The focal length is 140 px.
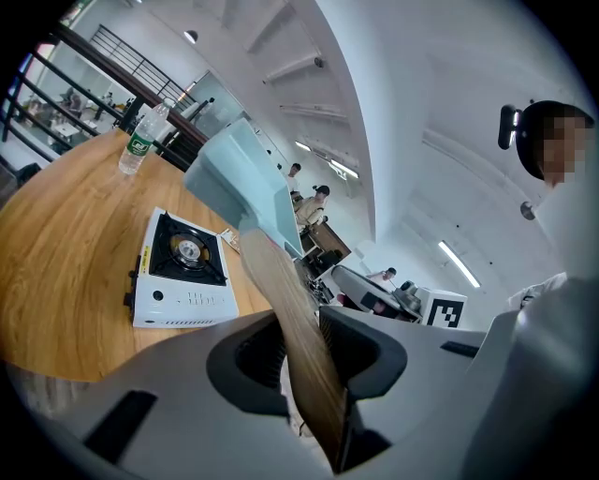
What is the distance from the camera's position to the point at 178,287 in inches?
9.85

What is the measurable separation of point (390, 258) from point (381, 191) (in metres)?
2.31

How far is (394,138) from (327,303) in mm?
3644

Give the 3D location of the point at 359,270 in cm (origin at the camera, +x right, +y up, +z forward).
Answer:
(171.3, -91.0, 387.3)

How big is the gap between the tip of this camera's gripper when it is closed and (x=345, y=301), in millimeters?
124

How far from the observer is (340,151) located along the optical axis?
166.28 inches

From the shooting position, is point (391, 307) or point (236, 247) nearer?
point (391, 307)

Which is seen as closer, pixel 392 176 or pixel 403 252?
pixel 392 176

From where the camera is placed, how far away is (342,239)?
4519 mm

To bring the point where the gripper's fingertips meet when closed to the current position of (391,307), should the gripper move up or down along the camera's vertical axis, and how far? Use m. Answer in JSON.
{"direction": "down", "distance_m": 0.035}

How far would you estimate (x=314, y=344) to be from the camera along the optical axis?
71 mm

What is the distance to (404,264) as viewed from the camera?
10.726 feet

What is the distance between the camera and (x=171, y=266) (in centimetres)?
26.6

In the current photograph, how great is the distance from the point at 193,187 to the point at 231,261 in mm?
571

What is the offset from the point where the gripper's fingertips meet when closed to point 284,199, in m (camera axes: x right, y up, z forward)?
(-0.038, 0.125, 0.139)

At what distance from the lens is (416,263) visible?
3104 mm

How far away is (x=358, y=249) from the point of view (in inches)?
161.69

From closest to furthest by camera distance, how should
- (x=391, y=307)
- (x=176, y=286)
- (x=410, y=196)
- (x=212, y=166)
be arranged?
(x=212, y=166) < (x=391, y=307) < (x=176, y=286) < (x=410, y=196)

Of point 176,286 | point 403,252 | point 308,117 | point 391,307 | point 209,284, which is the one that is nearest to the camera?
point 391,307

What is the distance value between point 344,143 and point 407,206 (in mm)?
2553

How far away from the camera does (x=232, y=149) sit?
16.7 cm

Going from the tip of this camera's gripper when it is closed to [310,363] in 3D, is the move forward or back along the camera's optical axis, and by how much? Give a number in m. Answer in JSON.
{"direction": "back", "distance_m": 0.045}

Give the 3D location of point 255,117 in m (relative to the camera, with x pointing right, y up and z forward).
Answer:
(-1.829, 4.871, 4.499)

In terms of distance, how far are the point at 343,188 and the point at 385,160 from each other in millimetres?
3651

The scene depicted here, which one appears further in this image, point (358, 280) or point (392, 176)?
point (392, 176)

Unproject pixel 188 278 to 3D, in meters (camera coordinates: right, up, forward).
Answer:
(-0.275, -0.098, 0.288)

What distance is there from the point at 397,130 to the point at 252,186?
2082mm
